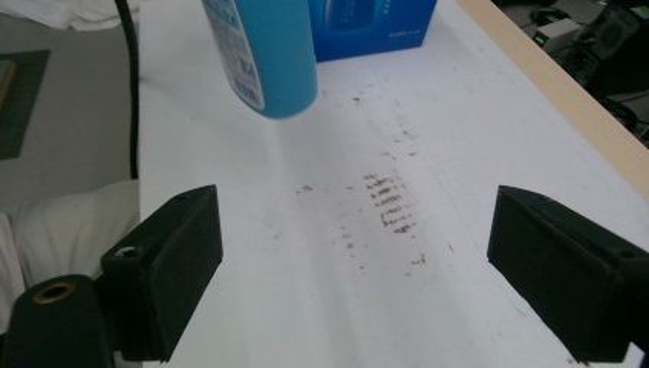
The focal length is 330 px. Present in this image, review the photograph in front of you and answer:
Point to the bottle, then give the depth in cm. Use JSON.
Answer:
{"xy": [264, 52], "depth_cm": 15.0}

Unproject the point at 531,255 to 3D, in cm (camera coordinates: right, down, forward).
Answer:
(5.1, 1.8, 8.2)

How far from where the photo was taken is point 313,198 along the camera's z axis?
1.103 ft

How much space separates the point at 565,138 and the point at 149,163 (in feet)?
1.561

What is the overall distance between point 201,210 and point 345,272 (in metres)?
0.229

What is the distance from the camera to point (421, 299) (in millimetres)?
285

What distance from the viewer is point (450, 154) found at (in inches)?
14.72

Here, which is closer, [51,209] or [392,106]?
[392,106]

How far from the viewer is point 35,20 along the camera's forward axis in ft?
5.150

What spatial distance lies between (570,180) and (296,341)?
0.331 m

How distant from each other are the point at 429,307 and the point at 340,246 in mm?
92

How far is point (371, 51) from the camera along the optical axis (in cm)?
46.0

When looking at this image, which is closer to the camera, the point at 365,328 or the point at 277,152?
the point at 365,328

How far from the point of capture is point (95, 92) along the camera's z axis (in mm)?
1350

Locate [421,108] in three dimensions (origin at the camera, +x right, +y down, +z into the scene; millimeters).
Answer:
(121, -93, 412)

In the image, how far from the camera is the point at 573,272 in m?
0.070

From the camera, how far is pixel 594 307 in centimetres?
6.5

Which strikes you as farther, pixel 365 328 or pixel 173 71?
pixel 173 71
